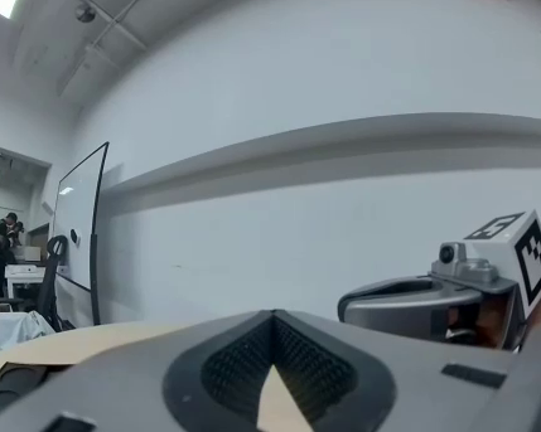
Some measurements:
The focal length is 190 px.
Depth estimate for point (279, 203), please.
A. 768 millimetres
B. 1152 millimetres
A. 768 millimetres
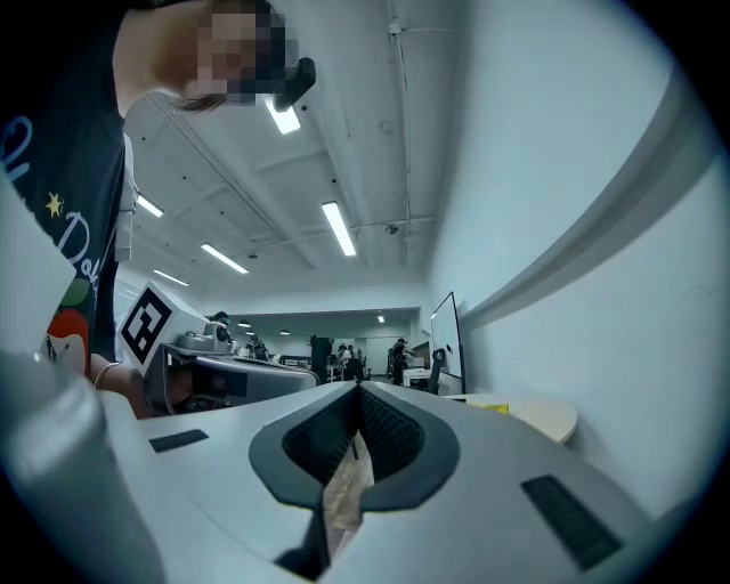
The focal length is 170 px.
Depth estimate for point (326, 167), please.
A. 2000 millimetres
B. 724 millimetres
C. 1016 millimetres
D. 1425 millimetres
A. 2000 millimetres
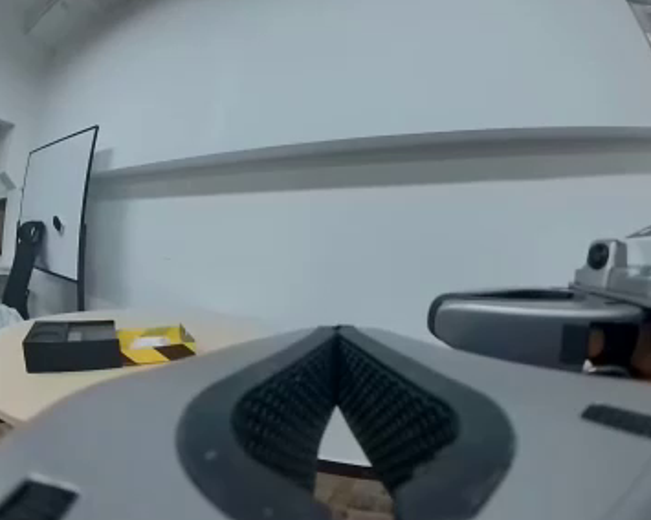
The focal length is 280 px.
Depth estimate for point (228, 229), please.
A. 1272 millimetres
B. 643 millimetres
A. 1272 millimetres
